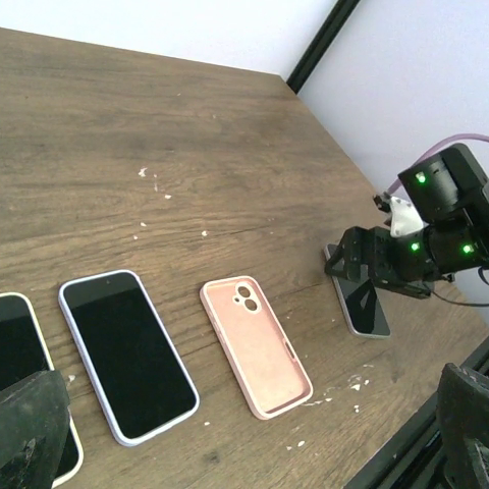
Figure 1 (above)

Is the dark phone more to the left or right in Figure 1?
left
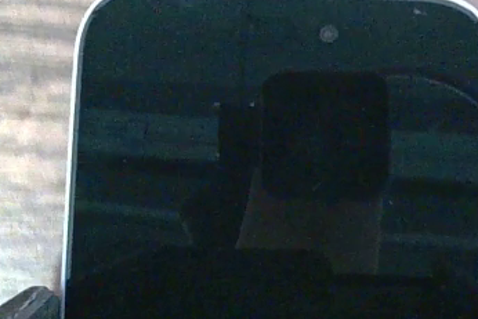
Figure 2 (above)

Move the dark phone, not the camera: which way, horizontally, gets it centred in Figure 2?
left
